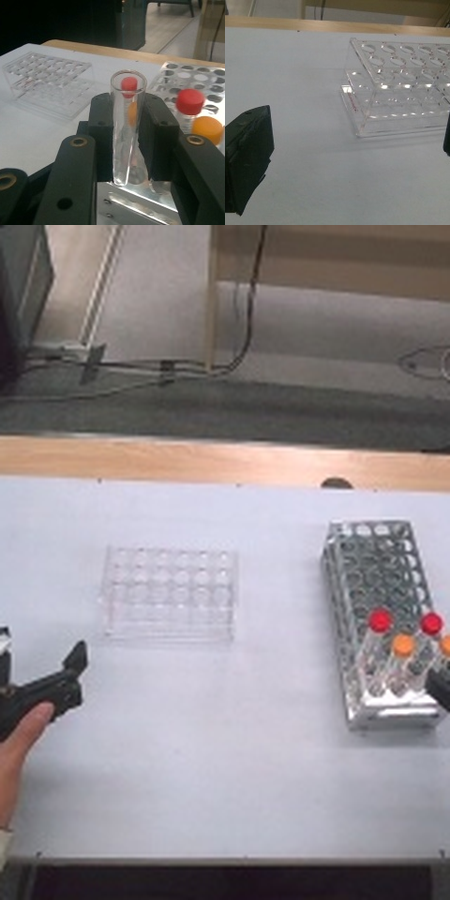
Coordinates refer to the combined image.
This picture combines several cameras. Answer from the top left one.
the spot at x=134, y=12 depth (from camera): 182.1 centimetres.
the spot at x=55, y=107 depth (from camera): 37.0 centimetres.
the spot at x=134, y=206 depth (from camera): 18.0 centimetres.
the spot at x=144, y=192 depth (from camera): 16.6 centimetres.
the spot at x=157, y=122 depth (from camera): 7.8 centimetres.
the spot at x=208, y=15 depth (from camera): 137.8 centimetres.
